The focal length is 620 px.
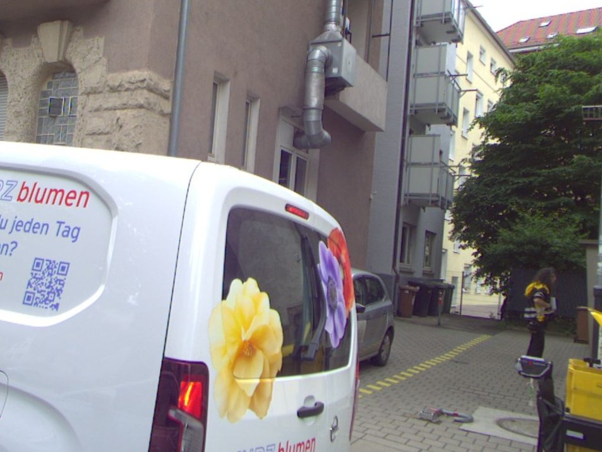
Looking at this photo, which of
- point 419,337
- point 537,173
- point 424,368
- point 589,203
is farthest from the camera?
point 537,173

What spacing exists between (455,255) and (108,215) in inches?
1315

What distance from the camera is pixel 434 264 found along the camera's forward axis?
82.0ft

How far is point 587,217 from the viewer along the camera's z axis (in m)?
21.3

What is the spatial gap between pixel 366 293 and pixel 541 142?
23.3 m

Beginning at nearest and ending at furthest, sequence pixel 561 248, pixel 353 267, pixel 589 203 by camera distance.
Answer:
pixel 353 267
pixel 561 248
pixel 589 203

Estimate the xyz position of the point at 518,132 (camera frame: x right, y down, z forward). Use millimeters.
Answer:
(7684, -3244, 23850)

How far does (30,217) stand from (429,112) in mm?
20017

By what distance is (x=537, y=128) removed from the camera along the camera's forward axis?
76.7ft

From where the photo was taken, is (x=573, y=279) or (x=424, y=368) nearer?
(x=424, y=368)

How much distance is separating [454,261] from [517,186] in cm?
1113

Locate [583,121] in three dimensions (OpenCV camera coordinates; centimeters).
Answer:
(967, -349, 2336)

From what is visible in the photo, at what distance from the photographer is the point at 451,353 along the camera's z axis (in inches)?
488

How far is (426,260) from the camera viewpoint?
2404 centimetres

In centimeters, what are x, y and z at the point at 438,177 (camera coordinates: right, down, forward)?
(418, -143, 2020)

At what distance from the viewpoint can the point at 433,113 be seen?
69.3 feet

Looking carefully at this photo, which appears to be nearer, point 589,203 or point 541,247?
point 541,247

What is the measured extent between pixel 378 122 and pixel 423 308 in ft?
25.7

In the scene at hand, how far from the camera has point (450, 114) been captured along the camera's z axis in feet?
69.2

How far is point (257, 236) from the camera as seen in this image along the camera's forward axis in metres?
1.87

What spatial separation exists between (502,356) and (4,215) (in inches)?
463

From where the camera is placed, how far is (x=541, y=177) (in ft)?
72.4

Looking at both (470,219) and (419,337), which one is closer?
(419,337)
